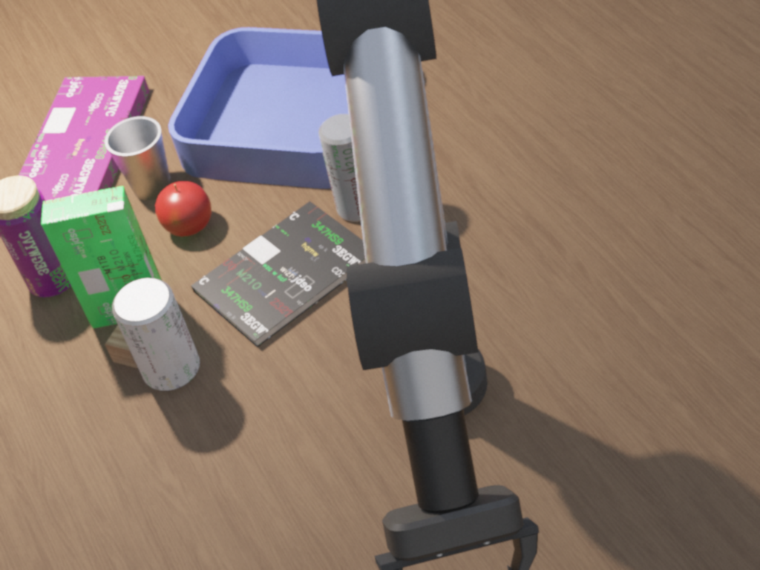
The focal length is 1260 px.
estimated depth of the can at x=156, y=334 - 133 cm.
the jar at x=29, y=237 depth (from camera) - 145 cm.
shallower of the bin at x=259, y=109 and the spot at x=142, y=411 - The spot at x=142, y=411.
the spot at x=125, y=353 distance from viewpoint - 142 cm.
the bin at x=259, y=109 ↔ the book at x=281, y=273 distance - 32 cm.
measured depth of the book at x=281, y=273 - 148 cm.
